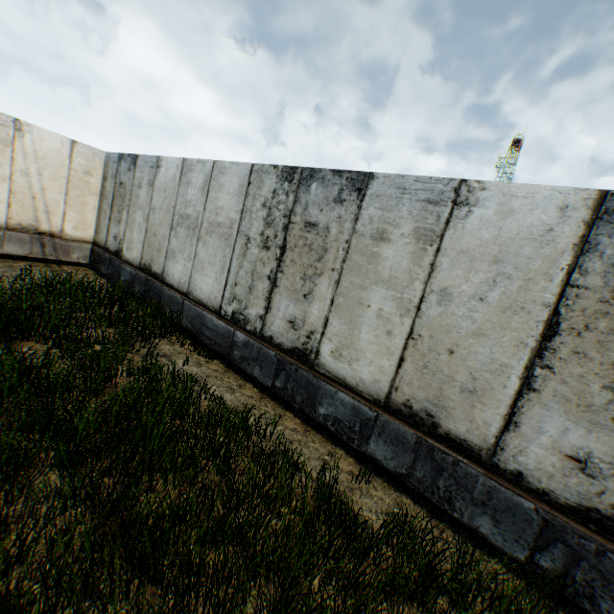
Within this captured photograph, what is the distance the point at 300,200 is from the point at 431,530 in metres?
4.46

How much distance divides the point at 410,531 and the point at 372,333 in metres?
2.17

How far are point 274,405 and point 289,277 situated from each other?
83.1 inches

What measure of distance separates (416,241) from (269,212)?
2.68 m

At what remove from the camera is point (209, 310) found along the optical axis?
6.32 metres

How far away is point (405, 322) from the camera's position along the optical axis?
3.86m

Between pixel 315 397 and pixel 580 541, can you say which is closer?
pixel 580 541

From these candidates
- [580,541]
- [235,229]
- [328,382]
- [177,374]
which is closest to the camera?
[580,541]

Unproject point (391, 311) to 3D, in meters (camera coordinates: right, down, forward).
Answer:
(1.10, 0.06, 3.97)

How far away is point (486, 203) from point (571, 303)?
1.30 metres

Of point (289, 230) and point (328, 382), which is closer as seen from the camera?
point (328, 382)

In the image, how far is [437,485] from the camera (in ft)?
11.7

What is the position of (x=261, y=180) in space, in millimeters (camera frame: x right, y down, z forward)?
(-813, -2251, 5477)

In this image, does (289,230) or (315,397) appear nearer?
(315,397)

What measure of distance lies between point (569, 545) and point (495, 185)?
11.7 feet

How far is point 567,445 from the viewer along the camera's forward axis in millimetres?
2906

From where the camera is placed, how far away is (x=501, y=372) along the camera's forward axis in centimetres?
324

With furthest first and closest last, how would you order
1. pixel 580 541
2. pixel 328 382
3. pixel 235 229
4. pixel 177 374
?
1. pixel 235 229
2. pixel 177 374
3. pixel 328 382
4. pixel 580 541

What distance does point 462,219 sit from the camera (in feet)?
11.4

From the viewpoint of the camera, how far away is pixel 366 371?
418 centimetres

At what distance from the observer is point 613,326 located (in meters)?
2.73

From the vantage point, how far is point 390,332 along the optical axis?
3.97 m

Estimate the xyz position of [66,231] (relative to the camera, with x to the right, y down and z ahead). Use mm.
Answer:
(-7535, -2361, 9625)
